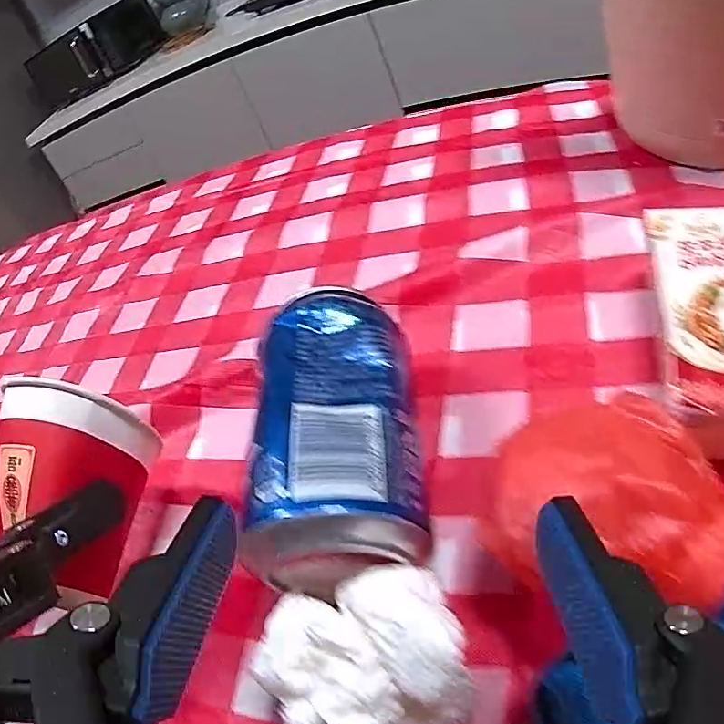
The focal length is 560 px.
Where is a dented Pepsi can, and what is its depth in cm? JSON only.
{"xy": [334, 486], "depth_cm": 15.5}
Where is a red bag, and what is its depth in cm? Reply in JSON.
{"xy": [643, 481], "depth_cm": 13.3}
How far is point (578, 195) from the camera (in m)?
0.30
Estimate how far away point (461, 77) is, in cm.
139.0
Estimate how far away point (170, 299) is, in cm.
36.7
